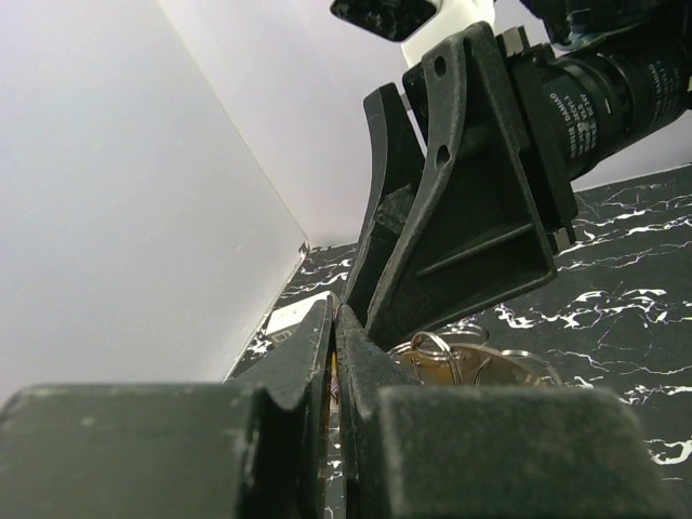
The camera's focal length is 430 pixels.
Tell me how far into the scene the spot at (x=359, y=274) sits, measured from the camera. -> about 19.3 centimeters
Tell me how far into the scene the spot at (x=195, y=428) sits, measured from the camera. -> about 3.2 centimeters
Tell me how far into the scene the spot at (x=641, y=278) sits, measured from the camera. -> about 43.4 centimeters
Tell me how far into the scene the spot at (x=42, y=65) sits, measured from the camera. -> about 55.5 centimeters
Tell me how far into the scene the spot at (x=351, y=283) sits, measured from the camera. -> about 19.4 centimeters
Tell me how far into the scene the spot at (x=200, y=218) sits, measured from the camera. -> about 73.0 centimeters
